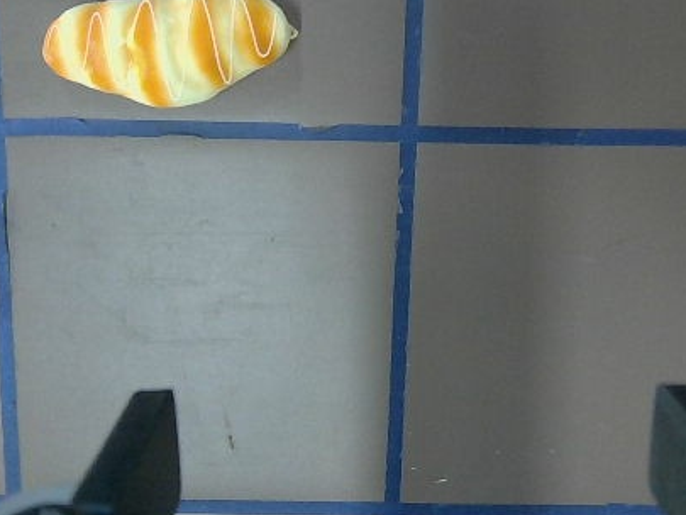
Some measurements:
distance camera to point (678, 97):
44.8 cm
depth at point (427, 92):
44.9 cm
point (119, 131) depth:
45.7 cm
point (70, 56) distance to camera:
42.2 cm
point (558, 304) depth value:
48.0 cm
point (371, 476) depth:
51.0 cm
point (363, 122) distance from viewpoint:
45.4 cm
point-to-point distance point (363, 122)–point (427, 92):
4.1 cm
